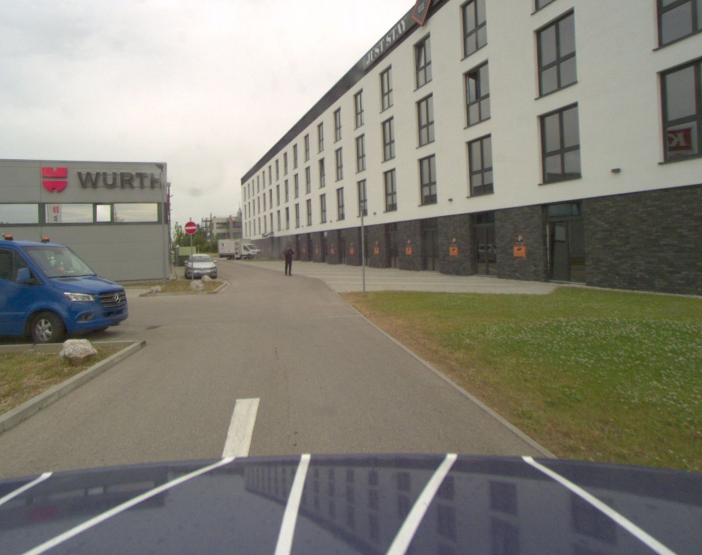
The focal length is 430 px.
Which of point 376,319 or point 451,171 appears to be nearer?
point 376,319

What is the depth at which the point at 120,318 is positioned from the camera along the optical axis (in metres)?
9.44

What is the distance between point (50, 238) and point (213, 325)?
15.8 meters

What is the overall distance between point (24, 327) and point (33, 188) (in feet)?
54.1

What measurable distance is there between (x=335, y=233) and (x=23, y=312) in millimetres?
28494

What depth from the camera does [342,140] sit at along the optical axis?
109ft

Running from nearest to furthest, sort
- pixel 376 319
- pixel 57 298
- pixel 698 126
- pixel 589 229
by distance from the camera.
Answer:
pixel 57 298
pixel 376 319
pixel 698 126
pixel 589 229

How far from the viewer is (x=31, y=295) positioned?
804 cm

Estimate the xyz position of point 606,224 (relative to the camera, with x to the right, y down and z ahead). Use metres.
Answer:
(7.85, -1.70, 14.27)

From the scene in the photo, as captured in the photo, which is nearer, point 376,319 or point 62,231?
point 376,319

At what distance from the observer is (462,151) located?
20.2 metres

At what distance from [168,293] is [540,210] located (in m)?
14.6

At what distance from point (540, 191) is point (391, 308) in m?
8.16

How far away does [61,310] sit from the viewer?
807 cm

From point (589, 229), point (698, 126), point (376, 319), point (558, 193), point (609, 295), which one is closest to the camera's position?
point (376, 319)

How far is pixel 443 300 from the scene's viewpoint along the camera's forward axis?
13.7m

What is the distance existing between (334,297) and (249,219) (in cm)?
6166

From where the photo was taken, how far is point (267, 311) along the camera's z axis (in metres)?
12.8

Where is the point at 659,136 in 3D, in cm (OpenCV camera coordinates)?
(843, -394, 1264)

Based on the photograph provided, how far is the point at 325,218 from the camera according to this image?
125 ft

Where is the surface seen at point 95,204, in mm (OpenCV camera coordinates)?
(-13740, -3860, 21565)

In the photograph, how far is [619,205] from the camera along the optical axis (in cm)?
1384

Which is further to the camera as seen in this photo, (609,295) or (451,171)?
(451,171)
